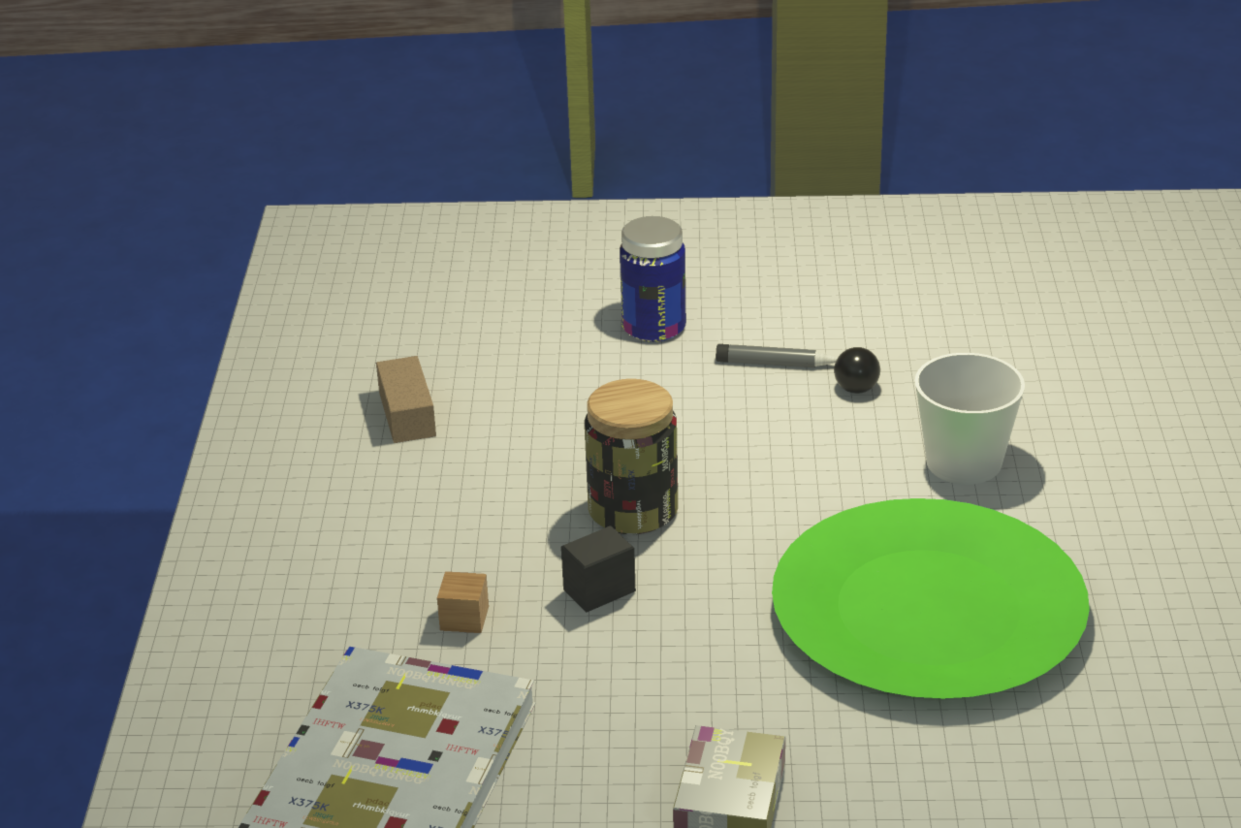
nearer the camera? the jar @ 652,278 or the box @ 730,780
The box
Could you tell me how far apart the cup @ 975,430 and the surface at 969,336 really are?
0.8 ft
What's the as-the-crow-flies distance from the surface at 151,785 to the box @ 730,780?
1.4 ft
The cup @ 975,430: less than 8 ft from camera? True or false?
True
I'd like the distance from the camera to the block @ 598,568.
5.8 ft
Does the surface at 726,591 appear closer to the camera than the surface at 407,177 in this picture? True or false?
True
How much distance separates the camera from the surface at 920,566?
6.0 ft
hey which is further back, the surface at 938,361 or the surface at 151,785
The surface at 938,361
